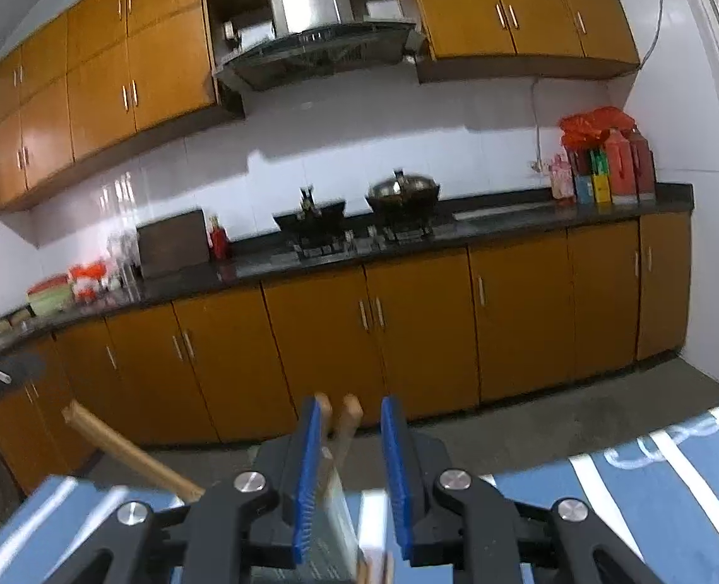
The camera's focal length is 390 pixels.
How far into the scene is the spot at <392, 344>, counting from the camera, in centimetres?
143.6
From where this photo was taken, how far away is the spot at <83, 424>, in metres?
0.211
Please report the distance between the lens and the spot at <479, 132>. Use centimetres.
176.9
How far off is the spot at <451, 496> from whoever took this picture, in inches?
3.0
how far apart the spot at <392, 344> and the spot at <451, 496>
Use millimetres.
1372
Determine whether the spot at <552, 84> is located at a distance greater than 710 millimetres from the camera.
Yes.
